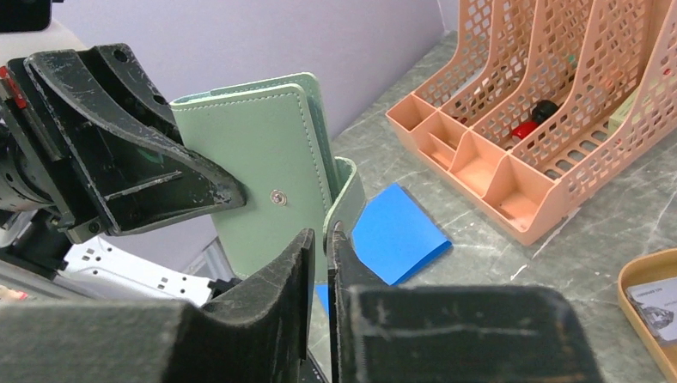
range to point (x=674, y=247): 0.44 m.
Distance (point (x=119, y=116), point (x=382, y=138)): 0.65 m.
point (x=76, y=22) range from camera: 0.56 m.
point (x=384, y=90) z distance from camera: 0.93 m.
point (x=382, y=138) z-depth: 0.80 m.
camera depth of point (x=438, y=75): 0.70 m.
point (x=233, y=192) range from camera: 0.19 m.
